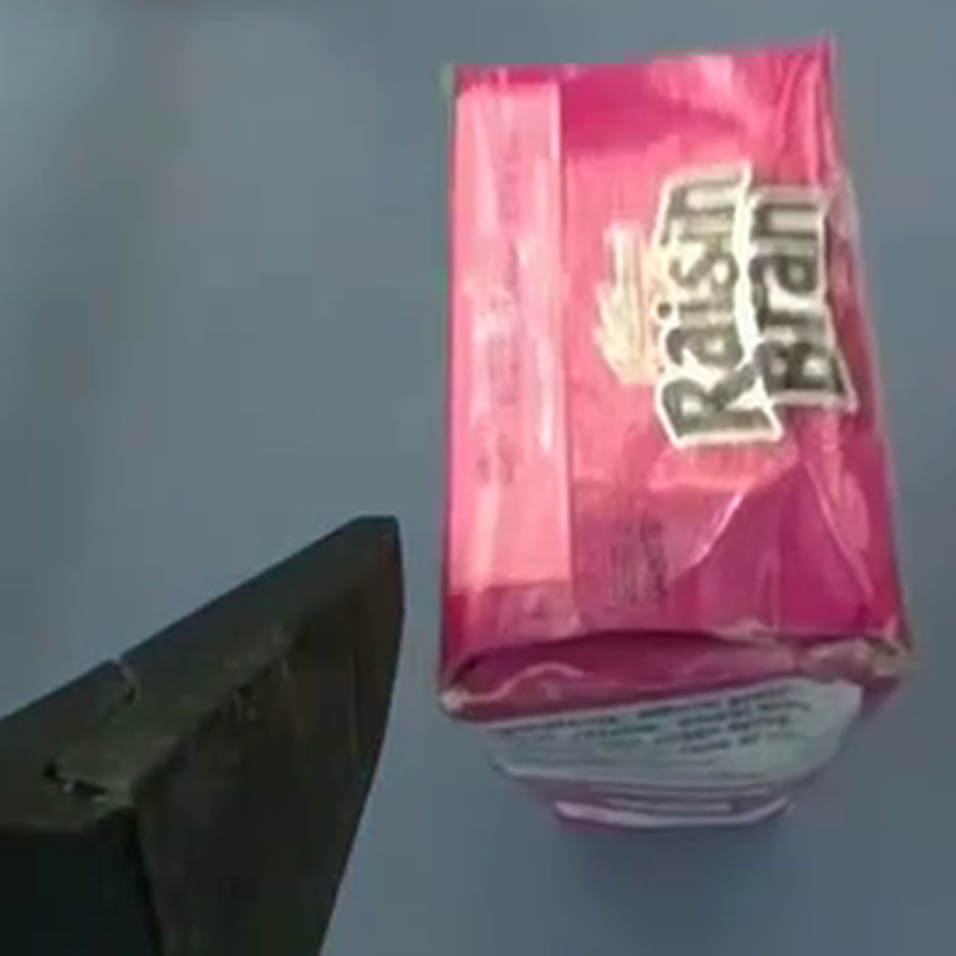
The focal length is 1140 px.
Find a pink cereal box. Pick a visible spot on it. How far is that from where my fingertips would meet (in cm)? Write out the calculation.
Where the fingertips would meet: at (710, 566), depth ≈ 11.0 cm
Pink cereal box: at (677, 614), depth ≈ 9.4 cm
Ahead = object depth - fingertip depth = 9.4 - 11.0 = -1.6 cm
Right of the fingertips ≈ -0.4 cm
Down from the fingertips ≈ 0.1 cm
Distance = sqrt(ahead^2 + right^2 + down^2) = sqrt((-1.6)^2 + (-0.4)^2 + 0.1^2) = 1.7 cm
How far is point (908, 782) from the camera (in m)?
0.205
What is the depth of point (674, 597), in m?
0.094
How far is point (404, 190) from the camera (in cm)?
26.5
